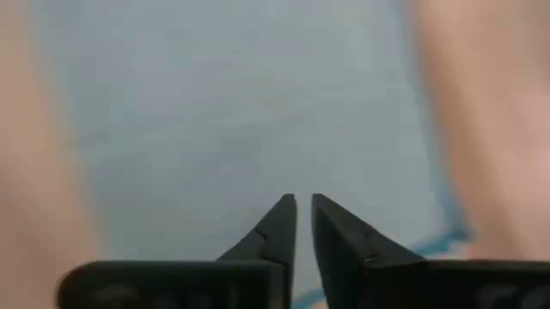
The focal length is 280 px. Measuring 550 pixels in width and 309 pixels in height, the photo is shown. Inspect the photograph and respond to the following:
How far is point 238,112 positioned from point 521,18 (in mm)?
190

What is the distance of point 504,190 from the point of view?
173mm

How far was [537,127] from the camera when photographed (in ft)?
0.59

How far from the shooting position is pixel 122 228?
0.398 feet

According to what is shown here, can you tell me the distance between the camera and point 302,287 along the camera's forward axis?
142 millimetres

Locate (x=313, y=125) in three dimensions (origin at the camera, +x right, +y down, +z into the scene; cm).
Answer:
(1.9, -1.6, 14.2)

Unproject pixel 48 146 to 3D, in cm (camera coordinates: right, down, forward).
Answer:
(-9.4, -0.4, 11.4)

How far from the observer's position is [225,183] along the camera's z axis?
13.2cm

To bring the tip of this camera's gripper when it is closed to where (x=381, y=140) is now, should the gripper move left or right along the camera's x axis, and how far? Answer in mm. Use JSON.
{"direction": "right", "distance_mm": 47}

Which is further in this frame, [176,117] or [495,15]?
[495,15]

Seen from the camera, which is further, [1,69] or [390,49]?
[390,49]

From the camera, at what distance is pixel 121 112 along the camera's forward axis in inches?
4.76

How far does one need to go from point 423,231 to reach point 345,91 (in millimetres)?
92

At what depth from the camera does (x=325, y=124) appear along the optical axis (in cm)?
14.4

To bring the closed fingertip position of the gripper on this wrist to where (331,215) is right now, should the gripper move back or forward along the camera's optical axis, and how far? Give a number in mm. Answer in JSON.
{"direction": "back", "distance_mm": 26}

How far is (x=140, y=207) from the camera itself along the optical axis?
0.403 feet

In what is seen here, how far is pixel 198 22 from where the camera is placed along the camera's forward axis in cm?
12.8

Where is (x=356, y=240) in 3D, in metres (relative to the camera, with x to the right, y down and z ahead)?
(0.019, 0.021, 0.068)

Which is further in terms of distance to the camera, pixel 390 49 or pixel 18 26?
pixel 390 49

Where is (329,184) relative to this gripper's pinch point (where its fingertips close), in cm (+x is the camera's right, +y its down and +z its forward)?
(1.7, -0.4, 3.5)

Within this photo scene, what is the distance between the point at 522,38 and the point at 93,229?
26.5 cm

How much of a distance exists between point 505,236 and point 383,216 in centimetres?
9.0

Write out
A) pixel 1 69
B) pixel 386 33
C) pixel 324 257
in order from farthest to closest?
pixel 386 33
pixel 1 69
pixel 324 257

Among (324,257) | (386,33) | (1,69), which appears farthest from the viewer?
(386,33)

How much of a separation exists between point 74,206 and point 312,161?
108 millimetres

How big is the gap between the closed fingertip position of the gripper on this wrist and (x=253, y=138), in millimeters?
43
